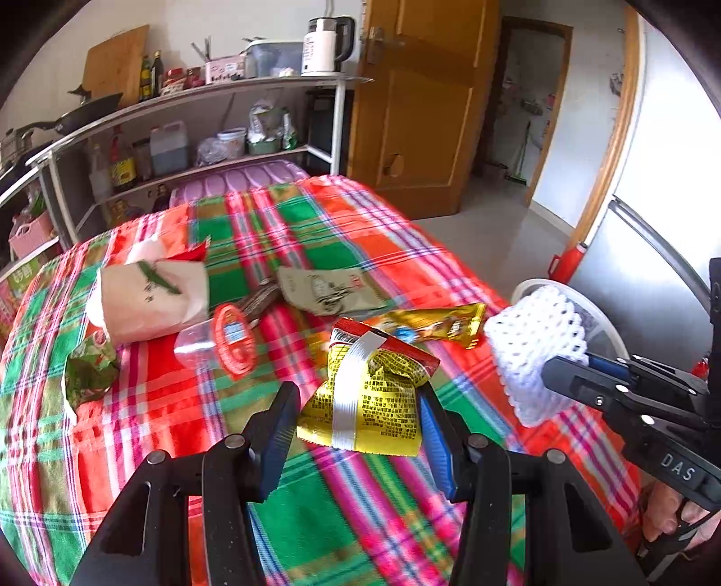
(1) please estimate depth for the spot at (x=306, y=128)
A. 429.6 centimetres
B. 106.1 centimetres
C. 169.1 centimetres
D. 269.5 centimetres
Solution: B
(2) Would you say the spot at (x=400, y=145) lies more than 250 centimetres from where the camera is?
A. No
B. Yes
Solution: A
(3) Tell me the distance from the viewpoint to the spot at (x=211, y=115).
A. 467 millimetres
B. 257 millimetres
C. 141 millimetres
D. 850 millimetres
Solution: D
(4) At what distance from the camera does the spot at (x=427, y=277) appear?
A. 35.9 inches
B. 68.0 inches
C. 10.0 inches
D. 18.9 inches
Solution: C
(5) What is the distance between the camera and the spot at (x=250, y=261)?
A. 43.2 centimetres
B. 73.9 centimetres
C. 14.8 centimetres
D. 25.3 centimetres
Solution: D
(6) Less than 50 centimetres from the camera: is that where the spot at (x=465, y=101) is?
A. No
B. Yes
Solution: A
